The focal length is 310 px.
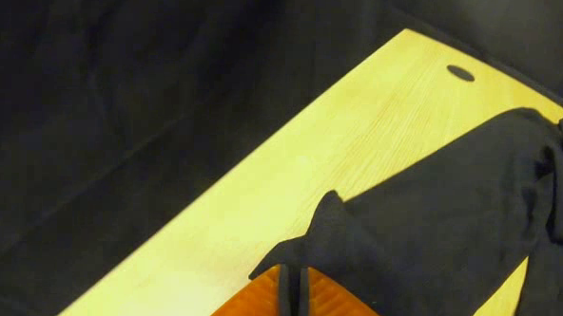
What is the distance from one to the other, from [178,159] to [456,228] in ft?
1.458

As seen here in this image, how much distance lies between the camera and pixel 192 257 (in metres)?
0.160

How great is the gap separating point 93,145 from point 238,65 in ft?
1.199

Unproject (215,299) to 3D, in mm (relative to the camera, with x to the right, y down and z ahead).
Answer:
(-36, 86, 143)

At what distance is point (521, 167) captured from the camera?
23.4 cm

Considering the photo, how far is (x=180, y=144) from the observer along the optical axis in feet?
1.598

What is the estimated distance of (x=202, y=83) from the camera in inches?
18.13

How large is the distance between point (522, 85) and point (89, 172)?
0.748 metres

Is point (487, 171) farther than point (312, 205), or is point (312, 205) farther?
point (487, 171)

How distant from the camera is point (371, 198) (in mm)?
204

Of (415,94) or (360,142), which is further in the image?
(415,94)

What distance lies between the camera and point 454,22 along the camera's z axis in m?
0.601

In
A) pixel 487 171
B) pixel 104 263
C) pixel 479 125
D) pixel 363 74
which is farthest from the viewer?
pixel 104 263

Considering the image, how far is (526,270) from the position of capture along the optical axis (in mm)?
161

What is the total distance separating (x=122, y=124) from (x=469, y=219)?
1.296ft

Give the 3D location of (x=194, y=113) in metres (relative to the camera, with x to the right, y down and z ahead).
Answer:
(-0.146, -0.083, 0.484)

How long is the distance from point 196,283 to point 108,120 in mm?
274

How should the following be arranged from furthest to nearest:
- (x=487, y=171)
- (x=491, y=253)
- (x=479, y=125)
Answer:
(x=479, y=125)
(x=487, y=171)
(x=491, y=253)

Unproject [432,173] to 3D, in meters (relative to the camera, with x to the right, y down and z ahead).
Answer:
(0.124, 0.015, 0.227)

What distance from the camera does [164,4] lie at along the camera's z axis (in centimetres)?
30.2

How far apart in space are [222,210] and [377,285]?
108 mm

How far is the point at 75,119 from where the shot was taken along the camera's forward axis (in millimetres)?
277

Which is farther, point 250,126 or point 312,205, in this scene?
point 250,126
